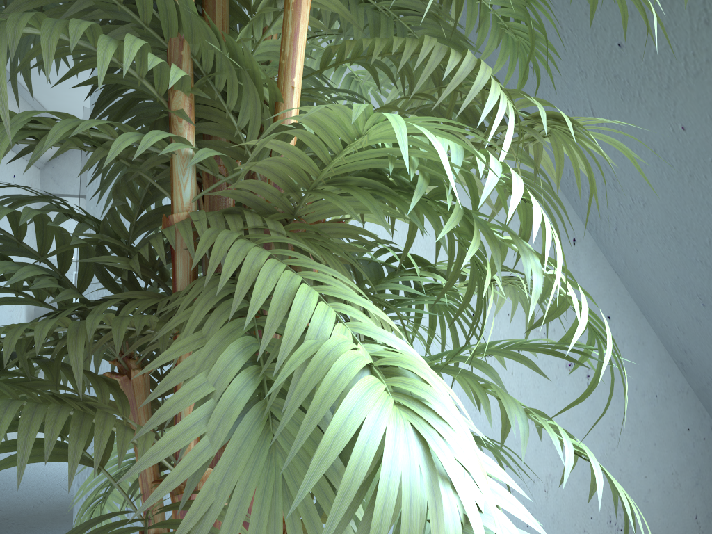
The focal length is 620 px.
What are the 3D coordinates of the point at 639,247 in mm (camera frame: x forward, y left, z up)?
(1709, -785, 55)

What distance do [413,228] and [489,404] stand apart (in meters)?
0.19

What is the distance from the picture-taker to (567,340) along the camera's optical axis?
65 centimetres

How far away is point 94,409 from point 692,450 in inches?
76.1

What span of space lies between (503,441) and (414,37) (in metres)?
0.50

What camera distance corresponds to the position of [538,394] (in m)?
1.82

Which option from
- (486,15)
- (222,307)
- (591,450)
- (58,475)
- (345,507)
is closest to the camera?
(345,507)

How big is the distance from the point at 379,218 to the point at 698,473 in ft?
6.20

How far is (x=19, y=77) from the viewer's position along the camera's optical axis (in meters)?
1.59

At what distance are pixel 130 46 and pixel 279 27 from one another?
0.73ft

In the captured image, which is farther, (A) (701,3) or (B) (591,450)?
(B) (591,450)

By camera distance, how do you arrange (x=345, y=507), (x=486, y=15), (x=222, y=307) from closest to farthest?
1. (x=345, y=507)
2. (x=222, y=307)
3. (x=486, y=15)

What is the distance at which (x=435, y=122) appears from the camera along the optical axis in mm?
728

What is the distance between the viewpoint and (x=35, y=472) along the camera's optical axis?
5.11 ft

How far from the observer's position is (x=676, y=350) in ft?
6.11

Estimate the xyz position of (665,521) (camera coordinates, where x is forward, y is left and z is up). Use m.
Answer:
(1.88, -0.95, -0.78)

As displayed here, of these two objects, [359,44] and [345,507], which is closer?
[345,507]

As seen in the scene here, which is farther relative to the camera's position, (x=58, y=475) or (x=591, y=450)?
(x=591, y=450)

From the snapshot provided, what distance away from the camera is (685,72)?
1.23 meters

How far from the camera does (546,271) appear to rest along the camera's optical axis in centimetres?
62

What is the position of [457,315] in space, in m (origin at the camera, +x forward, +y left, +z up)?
(0.60, -0.10, -0.05)

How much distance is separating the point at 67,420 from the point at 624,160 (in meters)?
1.38

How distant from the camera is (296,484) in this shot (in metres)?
0.35
